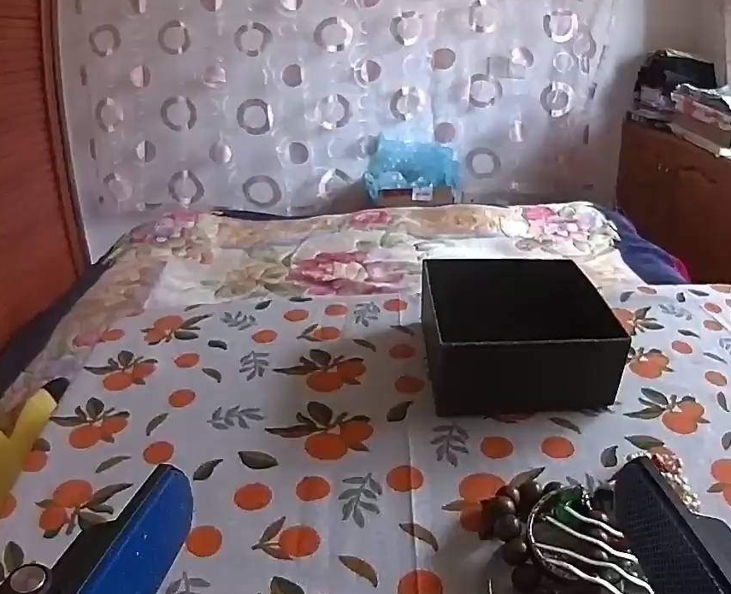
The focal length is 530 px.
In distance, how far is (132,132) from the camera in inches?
78.39

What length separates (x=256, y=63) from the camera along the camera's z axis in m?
1.924

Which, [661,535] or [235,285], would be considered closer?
[661,535]

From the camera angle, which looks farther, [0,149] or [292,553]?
[0,149]

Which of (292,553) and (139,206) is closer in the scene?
(292,553)

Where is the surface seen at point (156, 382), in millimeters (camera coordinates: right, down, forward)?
(-161, 64, 376)

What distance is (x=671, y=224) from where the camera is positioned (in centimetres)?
183.5

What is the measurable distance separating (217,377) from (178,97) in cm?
191.5

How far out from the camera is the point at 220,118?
2008 millimetres

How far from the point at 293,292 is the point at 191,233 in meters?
0.434

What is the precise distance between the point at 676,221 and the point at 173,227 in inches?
70.89

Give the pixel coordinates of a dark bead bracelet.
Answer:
[521,537]

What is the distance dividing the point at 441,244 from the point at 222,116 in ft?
3.853

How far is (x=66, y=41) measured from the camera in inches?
69.70

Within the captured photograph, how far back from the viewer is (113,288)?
3.521ft

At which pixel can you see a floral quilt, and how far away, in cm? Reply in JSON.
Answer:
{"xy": [355, 259], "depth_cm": 129.4}

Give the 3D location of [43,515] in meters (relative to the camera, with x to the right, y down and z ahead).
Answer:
(-0.197, 0.128, 0.254)

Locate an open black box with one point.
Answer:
(521,336)

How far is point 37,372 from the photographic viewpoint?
0.743m

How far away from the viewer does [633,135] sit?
2034mm

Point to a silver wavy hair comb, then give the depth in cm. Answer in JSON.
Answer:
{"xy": [586, 549], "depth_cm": 20.6}
